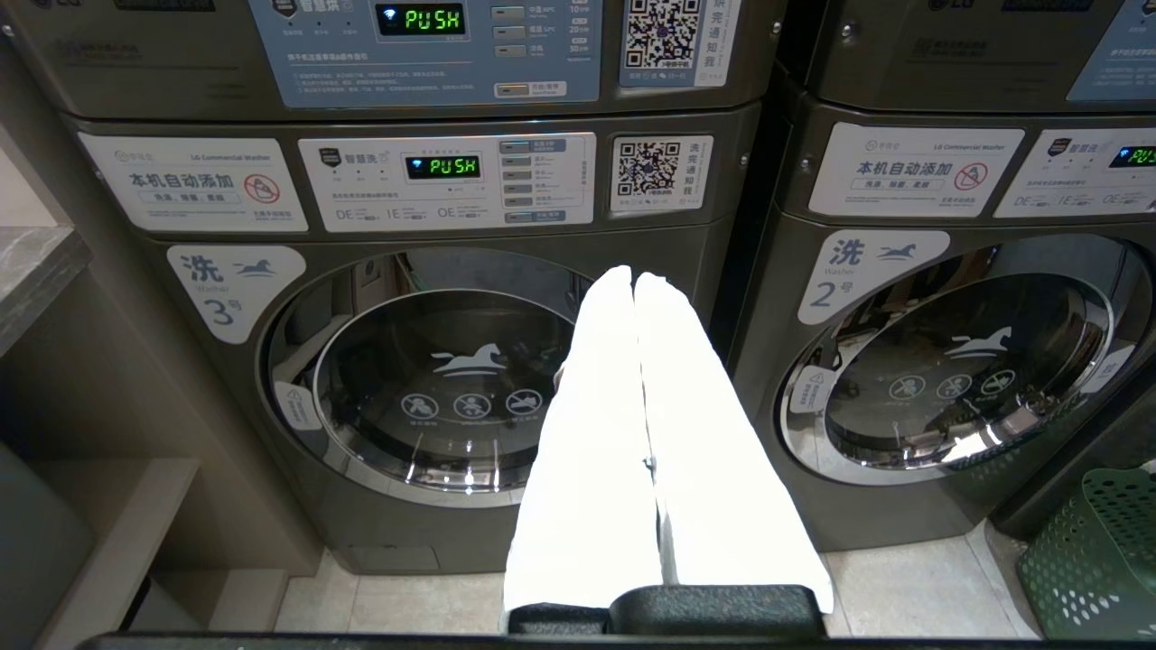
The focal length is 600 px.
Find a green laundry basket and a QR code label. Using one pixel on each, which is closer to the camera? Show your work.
Green laundry basket: at (1086, 565), depth ≈ 105.0 cm
QR code label: at (660, 163), depth ≈ 60.4 cm
Depths: 60.4 < 105.0
Answer: QR code label
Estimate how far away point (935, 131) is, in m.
0.590
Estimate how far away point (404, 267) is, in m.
0.670
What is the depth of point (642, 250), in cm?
68.0
